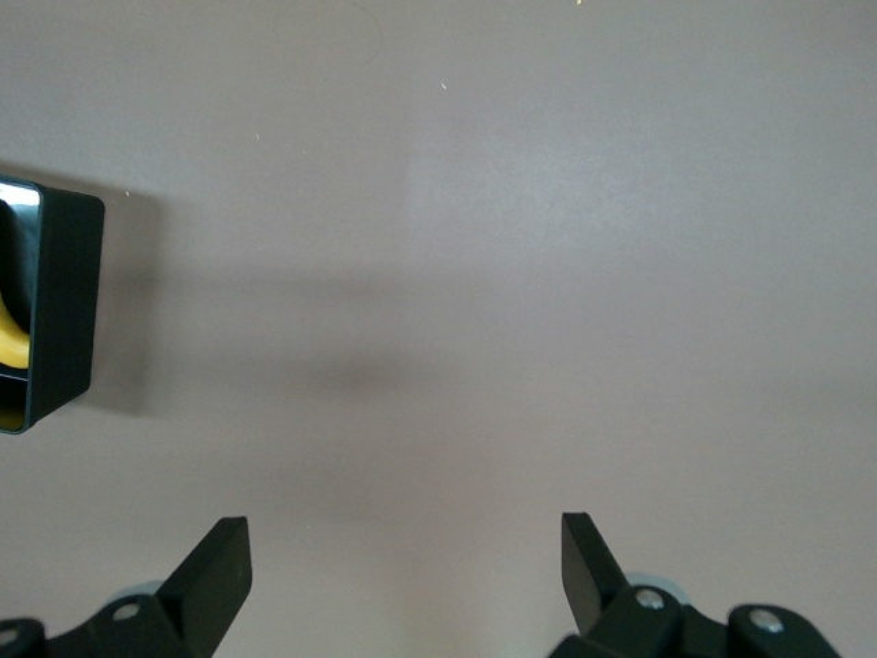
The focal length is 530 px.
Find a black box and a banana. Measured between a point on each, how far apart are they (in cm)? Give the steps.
Black box: at (50, 226), depth ≈ 48.0 cm
Banana: at (14, 339), depth ≈ 55.2 cm
Offset across the image ≈ 13.8 cm
Depth offset = 55.2 - 48.0 = 7.2 cm
Total distance = √(offset across the image² + depth offset²) = √(13.8² + 7.2²) = 15.6 cm
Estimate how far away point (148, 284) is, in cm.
58.0
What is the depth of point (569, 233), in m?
0.557
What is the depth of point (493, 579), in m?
0.636
